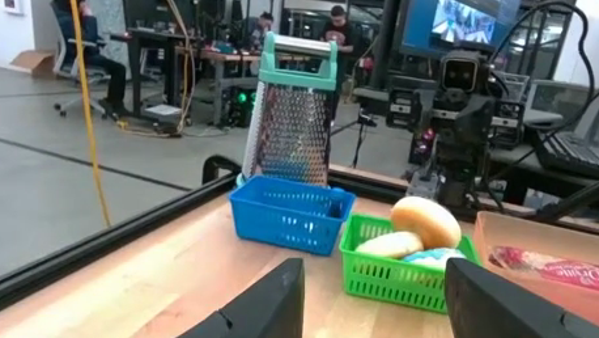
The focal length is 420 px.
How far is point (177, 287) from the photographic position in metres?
0.433

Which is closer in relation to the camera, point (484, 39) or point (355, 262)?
point (355, 262)

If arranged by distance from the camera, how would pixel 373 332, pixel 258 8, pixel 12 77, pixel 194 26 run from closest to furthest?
pixel 373 332 → pixel 194 26 → pixel 258 8 → pixel 12 77

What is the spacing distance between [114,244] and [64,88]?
603.0 centimetres

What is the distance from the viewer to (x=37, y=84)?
5.721 metres

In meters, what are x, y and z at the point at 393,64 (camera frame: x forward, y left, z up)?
(1.203, -0.267, 0.293)

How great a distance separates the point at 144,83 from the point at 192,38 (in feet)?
3.148

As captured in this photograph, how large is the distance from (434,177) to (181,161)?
3.086 m

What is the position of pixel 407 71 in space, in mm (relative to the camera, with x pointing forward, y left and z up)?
(1214, -311, 278)

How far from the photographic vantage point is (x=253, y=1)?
5139 millimetres

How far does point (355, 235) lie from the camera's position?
20.76 inches

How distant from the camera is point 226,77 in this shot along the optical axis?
5.184 m

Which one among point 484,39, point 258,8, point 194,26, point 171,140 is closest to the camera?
point 484,39

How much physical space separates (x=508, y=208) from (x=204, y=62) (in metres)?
4.727

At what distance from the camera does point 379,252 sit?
437 mm

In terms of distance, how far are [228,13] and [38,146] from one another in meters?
2.578

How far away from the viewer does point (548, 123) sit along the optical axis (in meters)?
1.245

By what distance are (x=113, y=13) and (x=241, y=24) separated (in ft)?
4.364

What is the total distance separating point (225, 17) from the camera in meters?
5.117

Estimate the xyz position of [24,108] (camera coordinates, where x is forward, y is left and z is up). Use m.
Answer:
(4.728, 2.880, 0.628)

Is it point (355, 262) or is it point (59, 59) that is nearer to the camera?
point (355, 262)

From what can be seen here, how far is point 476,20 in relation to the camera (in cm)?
133.4

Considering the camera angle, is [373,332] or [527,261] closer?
[373,332]
